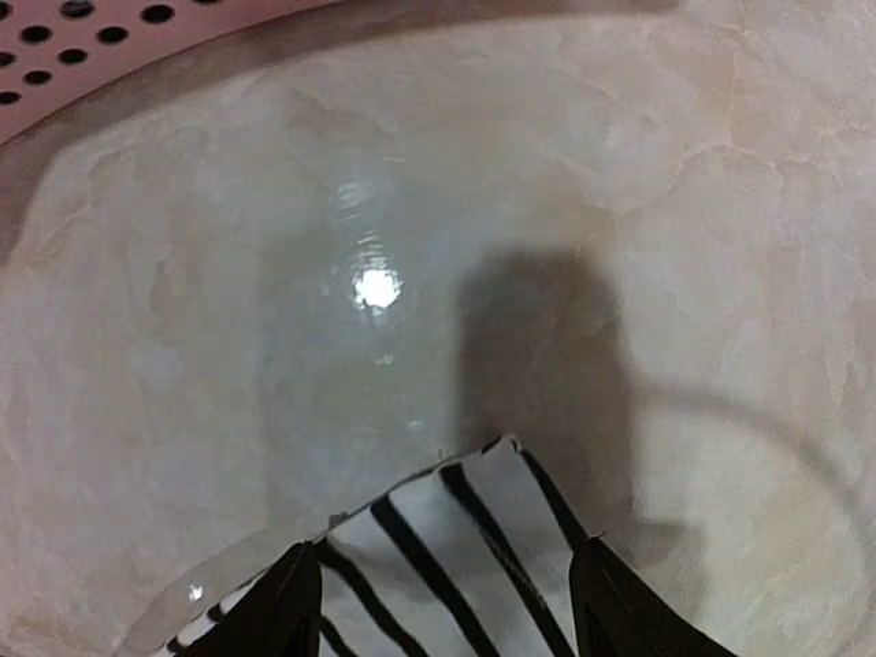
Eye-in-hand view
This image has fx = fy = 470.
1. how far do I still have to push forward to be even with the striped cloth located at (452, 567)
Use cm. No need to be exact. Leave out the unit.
1
